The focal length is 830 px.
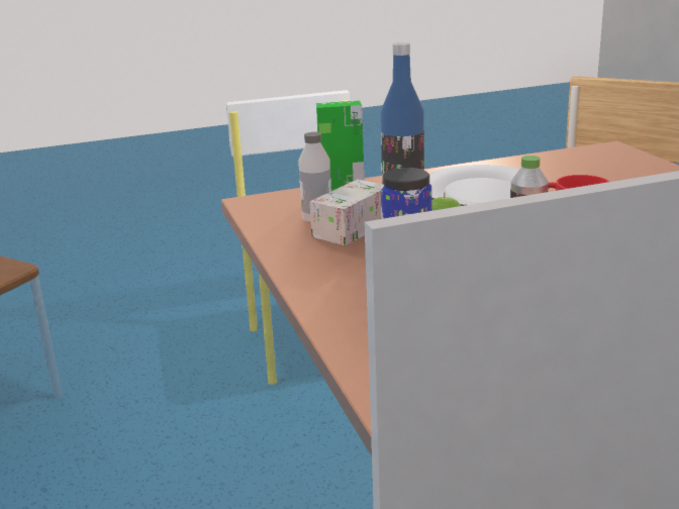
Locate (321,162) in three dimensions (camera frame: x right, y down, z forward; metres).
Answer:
(-0.031, -0.162, 1.447)

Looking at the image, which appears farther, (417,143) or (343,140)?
(343,140)

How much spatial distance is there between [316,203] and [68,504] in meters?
1.308

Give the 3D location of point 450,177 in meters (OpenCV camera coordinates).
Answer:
(0.221, -0.155, 1.660)

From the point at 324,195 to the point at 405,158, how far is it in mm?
157

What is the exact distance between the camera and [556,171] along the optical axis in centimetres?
169.4

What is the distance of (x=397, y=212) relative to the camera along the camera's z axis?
4.150ft

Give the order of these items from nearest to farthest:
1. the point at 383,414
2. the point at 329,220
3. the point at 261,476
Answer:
the point at 383,414
the point at 329,220
the point at 261,476

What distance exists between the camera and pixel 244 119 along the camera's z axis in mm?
2757

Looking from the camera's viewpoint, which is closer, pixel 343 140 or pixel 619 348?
pixel 619 348

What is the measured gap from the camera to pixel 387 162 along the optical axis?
1.459m

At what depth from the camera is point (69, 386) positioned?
9.026ft

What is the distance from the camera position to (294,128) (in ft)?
9.232

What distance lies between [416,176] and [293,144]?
5.287ft

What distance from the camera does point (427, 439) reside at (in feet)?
2.807

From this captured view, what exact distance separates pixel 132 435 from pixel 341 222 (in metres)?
1.408

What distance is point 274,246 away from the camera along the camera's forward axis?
138.9 centimetres
